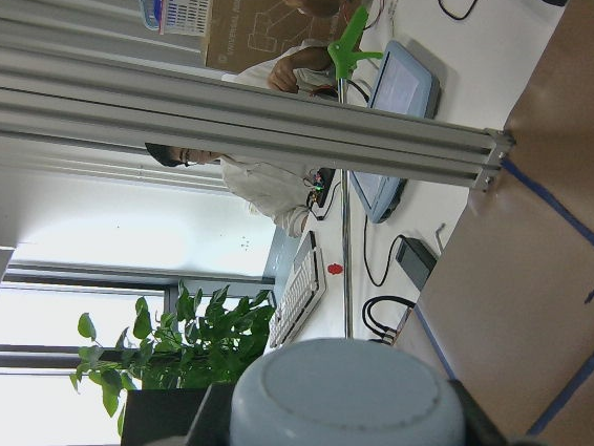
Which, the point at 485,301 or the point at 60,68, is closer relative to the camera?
the point at 60,68

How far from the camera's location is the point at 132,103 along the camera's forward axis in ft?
1.394

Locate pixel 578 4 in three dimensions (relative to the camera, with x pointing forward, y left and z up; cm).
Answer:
(46.8, -27.1, 21.0)

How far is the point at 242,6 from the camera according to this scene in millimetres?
2336

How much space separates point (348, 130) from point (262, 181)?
122.9 centimetres

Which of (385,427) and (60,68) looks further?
(60,68)

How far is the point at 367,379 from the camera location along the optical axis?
0.124 metres

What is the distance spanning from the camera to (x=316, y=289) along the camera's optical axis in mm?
1229

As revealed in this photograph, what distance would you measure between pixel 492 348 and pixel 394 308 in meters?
0.328

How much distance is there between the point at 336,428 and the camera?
0.342ft

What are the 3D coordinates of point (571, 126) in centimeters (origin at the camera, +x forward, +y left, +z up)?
(46.3, -26.1, 9.2)

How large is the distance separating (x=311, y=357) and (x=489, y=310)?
18.38 inches

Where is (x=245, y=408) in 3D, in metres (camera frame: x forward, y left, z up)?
(0.114, 0.012, -0.043)

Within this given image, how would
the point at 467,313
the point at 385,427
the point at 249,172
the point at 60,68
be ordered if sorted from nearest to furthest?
the point at 385,427
the point at 60,68
the point at 467,313
the point at 249,172

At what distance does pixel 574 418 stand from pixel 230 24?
90.99 inches

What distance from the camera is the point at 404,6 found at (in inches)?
38.15

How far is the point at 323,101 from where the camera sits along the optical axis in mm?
479

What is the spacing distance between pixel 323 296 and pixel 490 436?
1116 millimetres

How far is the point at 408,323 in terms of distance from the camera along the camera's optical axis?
70.1cm

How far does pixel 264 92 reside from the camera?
1.507ft

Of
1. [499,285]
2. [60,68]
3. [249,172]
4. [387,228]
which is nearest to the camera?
[60,68]

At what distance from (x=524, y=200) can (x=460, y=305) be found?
0.155m

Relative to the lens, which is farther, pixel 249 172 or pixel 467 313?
pixel 249 172
